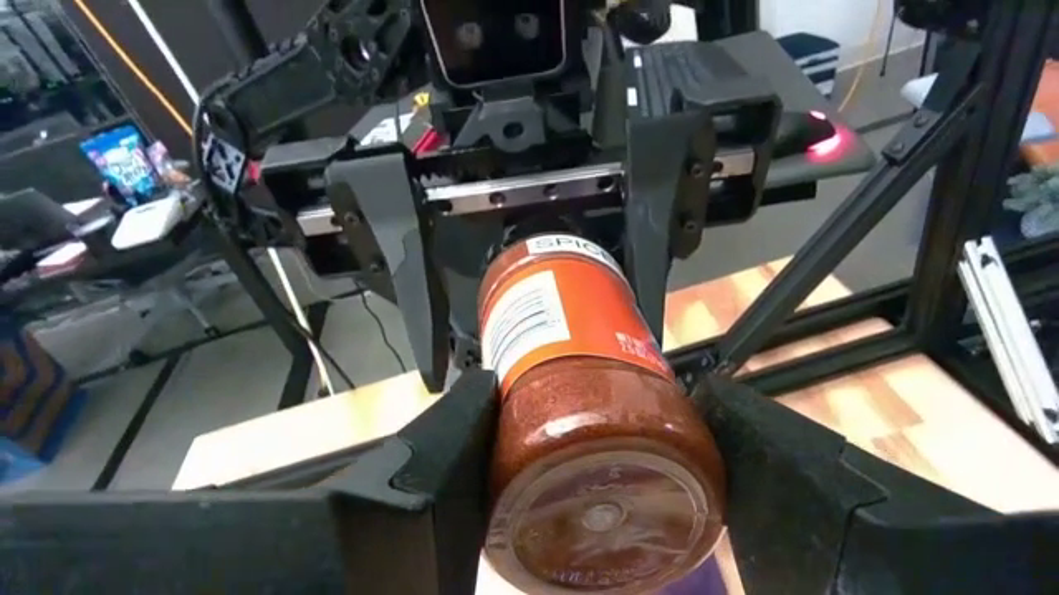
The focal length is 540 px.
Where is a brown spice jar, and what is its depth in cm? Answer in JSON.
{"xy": [608, 468], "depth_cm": 8.1}
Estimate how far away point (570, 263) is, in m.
0.132
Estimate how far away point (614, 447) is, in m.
0.079
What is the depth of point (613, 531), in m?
0.088
